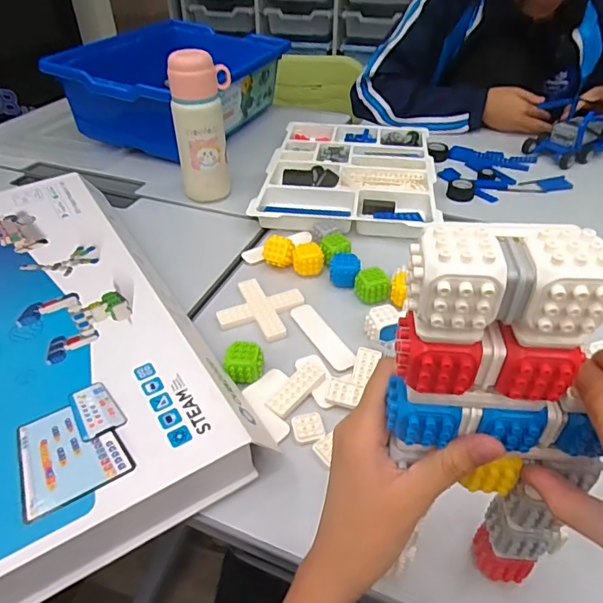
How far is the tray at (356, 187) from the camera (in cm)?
81.1
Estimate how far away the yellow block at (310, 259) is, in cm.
61.9
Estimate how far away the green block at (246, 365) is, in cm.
48.6
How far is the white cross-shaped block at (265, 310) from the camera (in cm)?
57.2
